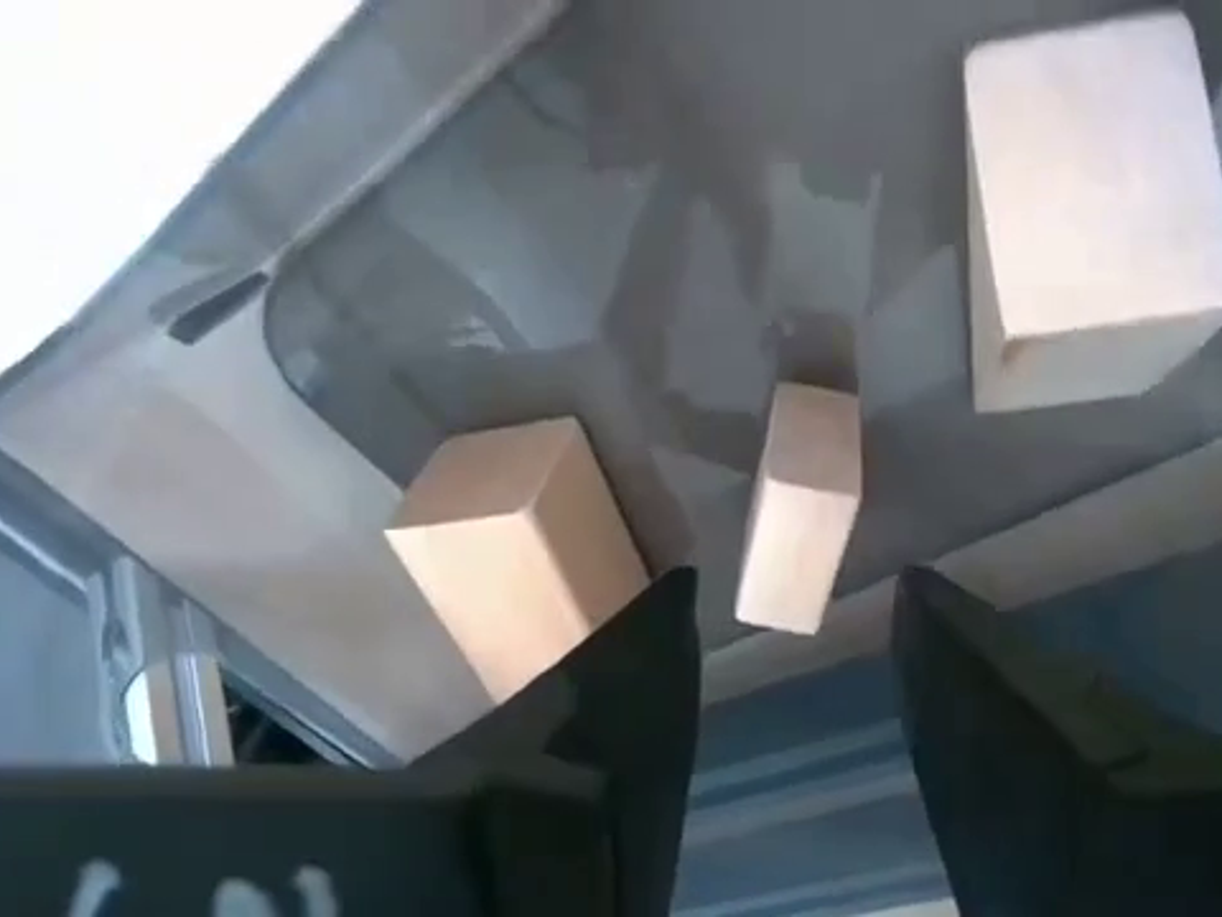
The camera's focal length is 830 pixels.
Actual length of the tan block at 808,482, please. No need to be exact.
Answer:
Roughly 4 centimetres
How far back from the lens is the tan block at 808,482? No need to be exact.
Answer:
Roughly 12 centimetres
